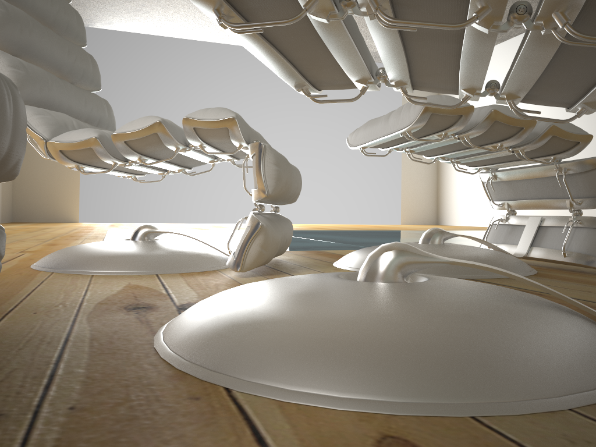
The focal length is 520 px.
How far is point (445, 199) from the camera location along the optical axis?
26.0 ft

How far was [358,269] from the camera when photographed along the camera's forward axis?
1309mm

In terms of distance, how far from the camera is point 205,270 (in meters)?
1.26

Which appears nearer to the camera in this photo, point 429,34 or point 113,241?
point 429,34

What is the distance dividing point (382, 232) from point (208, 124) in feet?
10.7

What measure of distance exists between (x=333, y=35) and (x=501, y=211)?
6.74 metres

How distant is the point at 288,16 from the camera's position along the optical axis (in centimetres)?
55

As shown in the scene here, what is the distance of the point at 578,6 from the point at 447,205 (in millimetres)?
7757

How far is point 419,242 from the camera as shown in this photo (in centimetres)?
146

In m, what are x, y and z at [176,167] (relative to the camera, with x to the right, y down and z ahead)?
(-0.36, -0.12, 1.50)

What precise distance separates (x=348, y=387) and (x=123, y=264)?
919 mm

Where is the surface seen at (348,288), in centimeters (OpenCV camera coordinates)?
(6, 9, 57)

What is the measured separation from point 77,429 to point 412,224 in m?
7.89

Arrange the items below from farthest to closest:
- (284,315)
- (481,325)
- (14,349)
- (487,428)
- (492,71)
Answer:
1. (492,71)
2. (14,349)
3. (284,315)
4. (481,325)
5. (487,428)

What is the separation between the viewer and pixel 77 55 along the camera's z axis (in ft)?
5.10

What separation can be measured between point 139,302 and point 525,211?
636 cm

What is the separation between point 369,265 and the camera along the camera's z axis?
0.62m

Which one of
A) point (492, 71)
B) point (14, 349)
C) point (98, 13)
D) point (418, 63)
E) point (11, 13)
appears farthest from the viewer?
point (492, 71)

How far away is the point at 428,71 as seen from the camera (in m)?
0.71

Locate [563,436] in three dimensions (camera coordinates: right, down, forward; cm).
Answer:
(17, 15, 34)

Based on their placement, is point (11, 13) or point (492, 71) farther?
point (492, 71)

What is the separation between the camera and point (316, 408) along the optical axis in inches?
15.0

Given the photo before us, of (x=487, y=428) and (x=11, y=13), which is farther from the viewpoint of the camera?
(x=11, y=13)
